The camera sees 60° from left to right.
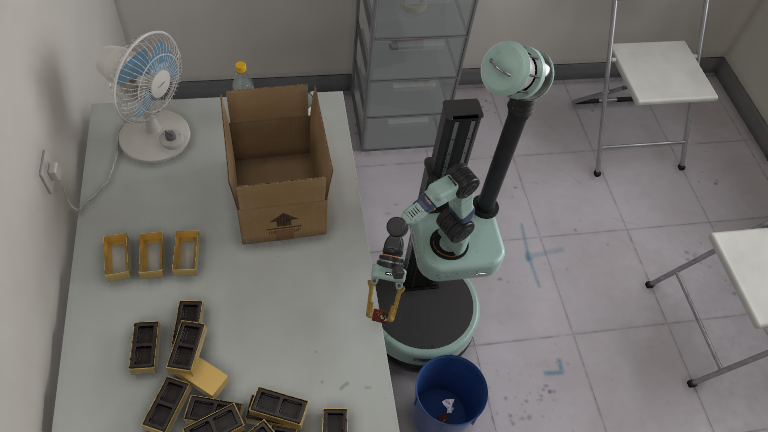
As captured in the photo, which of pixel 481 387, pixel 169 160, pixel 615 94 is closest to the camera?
pixel 169 160

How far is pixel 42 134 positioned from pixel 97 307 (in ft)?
1.541

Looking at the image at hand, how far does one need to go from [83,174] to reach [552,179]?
200.2cm

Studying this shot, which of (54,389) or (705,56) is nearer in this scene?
(54,389)

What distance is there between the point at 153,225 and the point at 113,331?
0.327 m

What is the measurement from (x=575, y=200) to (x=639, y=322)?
2.035ft

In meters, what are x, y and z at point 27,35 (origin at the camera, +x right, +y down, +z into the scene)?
(-0.895, -0.453, 1.664)

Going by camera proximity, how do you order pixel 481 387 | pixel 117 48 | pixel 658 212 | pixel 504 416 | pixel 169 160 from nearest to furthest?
1. pixel 117 48
2. pixel 169 160
3. pixel 481 387
4. pixel 504 416
5. pixel 658 212

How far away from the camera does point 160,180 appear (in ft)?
6.409

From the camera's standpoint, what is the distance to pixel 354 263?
1.849 metres

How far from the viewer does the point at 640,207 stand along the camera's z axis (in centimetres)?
301.3

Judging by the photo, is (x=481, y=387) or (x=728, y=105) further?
(x=728, y=105)

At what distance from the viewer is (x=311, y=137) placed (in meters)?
1.949

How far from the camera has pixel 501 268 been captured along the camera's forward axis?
9.070 ft

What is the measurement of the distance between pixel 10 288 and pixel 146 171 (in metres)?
0.614

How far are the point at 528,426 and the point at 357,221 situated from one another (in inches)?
41.78

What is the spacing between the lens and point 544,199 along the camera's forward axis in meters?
2.992

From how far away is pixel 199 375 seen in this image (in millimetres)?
1596

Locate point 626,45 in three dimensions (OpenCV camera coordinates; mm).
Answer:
(1080, -759, 2951)

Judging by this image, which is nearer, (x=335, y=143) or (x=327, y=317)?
(x=327, y=317)

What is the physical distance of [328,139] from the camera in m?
2.099

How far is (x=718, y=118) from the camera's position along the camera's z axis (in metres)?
3.388

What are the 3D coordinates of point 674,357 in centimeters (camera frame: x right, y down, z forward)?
(113.9, 55.5, 260.0)
